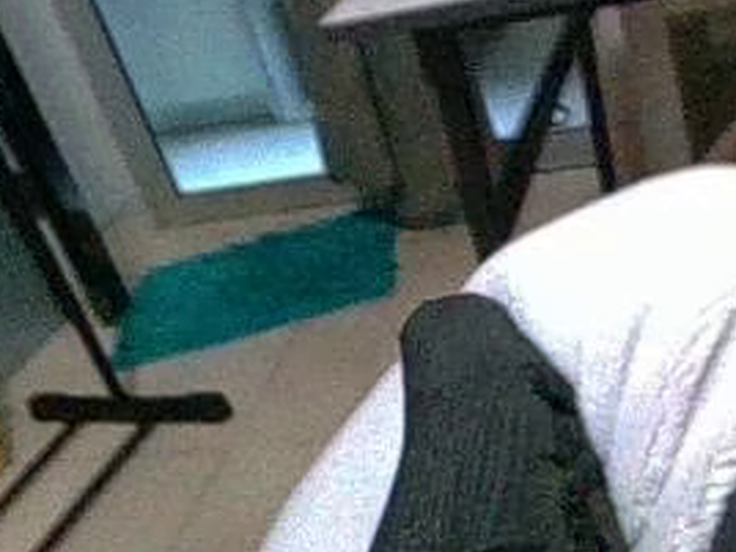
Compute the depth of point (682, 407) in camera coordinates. Roughly 0.070 metres from the viewpoint.
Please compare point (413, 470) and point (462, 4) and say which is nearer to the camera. Point (413, 470), I think.
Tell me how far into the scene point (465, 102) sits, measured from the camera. Approximately 0.809 metres.
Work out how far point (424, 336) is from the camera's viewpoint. Around 0.086 metres.
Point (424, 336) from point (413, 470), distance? Somewhere around 0.019 metres.
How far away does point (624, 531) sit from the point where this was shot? Roughly 0.067 metres from the viewpoint.
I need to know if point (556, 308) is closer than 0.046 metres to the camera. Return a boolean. False
